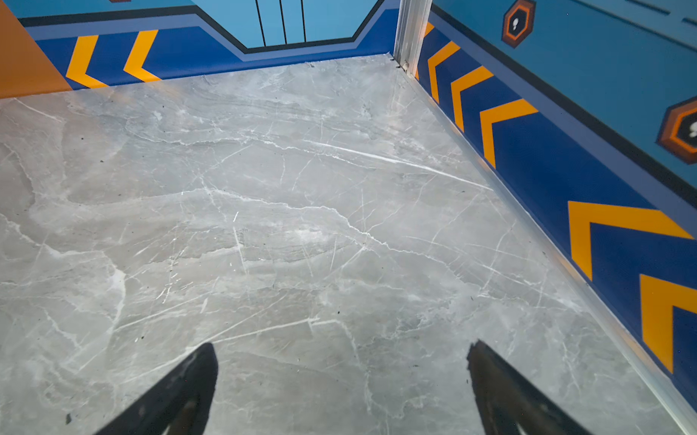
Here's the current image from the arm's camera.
- Give me the range from the camera to the surface at <384, 221>. Reply in plain English.
- The depth is 25.9 cm.
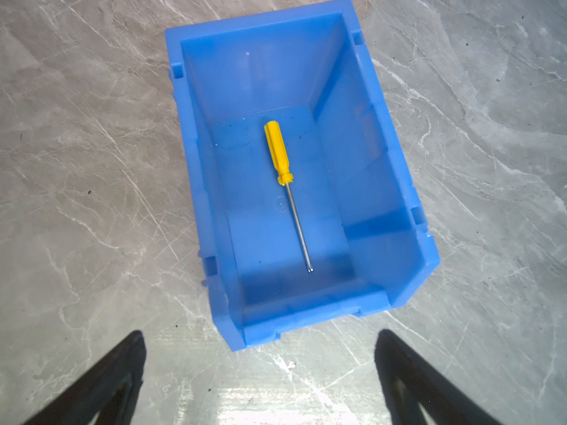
- Give me the range from the camera to the surface at <54, 368>. Reply in plain English.
- The depth is 22.0 cm.
